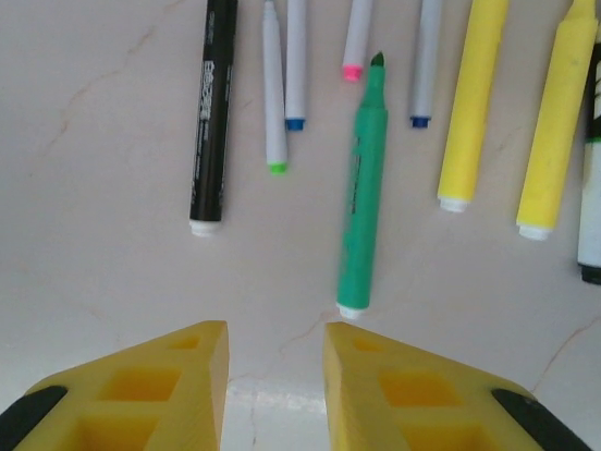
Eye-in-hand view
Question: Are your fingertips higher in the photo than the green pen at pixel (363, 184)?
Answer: no

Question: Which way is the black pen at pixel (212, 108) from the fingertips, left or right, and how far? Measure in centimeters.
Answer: left by 2.9 cm

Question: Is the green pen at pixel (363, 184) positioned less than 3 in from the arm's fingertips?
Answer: no

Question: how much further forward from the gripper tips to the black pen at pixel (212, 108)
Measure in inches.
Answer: 4.9 in

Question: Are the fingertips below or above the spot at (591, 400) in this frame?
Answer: above

